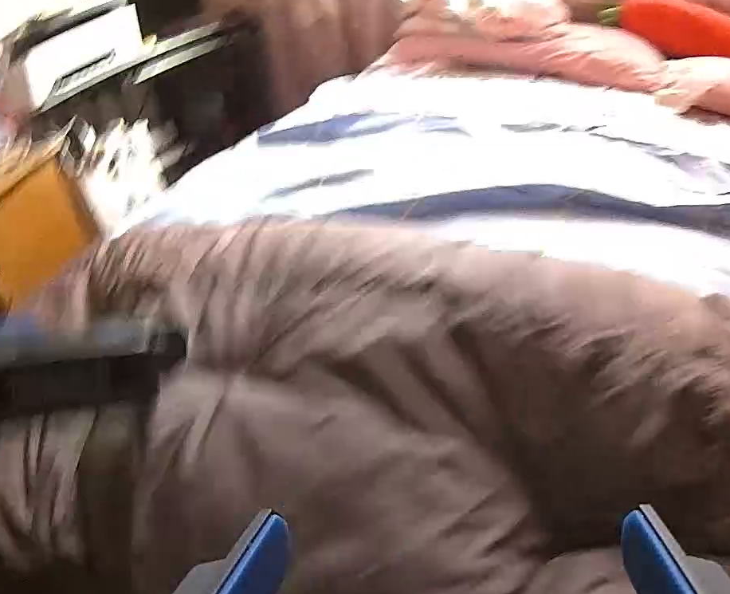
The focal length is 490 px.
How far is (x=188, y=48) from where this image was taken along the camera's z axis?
58.12 inches

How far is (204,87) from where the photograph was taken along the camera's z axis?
172.6 cm

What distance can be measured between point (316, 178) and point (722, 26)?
3.693ft

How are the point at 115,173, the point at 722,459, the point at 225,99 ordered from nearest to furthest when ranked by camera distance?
the point at 722,459 < the point at 115,173 < the point at 225,99

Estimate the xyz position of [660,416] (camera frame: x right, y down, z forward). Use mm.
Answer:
(107, 41, 151)

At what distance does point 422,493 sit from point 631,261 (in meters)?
0.36

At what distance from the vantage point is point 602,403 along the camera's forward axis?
161 millimetres

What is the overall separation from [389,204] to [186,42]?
137.3cm

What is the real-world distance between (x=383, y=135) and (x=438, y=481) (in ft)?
2.17

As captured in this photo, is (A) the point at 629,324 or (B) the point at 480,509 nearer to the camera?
(B) the point at 480,509

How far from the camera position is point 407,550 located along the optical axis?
0.441 feet

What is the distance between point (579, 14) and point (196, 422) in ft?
4.79

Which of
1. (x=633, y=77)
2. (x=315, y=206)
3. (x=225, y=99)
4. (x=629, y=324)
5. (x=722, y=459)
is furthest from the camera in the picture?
(x=225, y=99)

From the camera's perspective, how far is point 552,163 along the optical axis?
23.05 inches

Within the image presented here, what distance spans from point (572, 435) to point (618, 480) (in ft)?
0.08

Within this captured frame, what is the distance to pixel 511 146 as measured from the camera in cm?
64.2

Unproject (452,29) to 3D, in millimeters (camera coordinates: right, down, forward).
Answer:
(182, -679, 1084)

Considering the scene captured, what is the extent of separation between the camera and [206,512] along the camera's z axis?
15.4 centimetres

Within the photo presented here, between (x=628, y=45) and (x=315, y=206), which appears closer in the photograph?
(x=315, y=206)

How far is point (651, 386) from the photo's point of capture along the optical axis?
0.16 m

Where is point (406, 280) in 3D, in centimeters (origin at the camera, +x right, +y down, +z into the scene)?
(1.8, -0.7, 21.3)

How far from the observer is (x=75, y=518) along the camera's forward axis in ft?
0.52

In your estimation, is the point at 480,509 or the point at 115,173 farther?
the point at 115,173
